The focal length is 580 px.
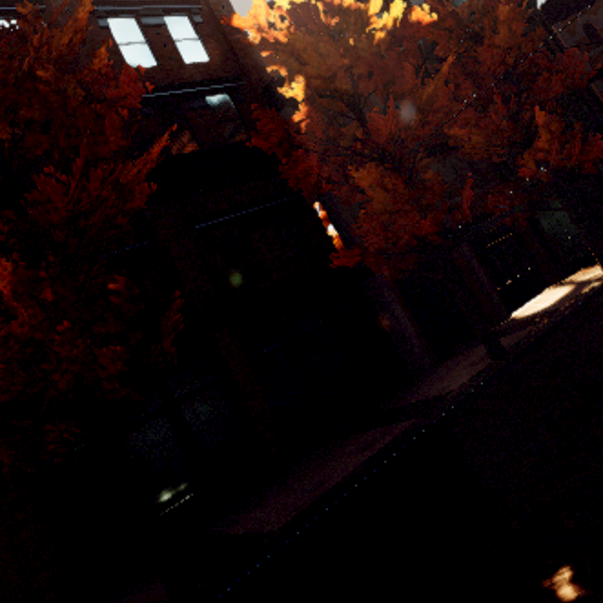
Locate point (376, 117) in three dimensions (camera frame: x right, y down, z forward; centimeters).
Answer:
(161, -396, 1196)

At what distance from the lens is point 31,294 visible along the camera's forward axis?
7.89 metres

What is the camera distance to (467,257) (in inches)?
737

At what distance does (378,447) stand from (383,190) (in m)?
5.32

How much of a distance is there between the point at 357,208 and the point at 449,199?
4.36 metres

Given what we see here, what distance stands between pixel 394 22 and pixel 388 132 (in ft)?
11.3

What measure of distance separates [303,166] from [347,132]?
2.86 metres

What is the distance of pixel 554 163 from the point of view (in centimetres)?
1677

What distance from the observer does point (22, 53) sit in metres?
8.65

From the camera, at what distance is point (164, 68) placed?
16.1 meters

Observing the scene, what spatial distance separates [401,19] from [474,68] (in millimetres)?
5654

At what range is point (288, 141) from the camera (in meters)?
14.3

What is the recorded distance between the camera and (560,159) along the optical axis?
16.3 m

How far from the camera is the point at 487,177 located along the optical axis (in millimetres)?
21024

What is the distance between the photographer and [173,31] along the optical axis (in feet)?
55.2

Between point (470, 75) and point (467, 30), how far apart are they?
4.57ft

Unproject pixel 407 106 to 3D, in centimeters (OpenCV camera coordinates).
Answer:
(234, -430, 1222)

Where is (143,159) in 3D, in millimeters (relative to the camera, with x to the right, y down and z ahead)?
(-2595, -2370, 9373)
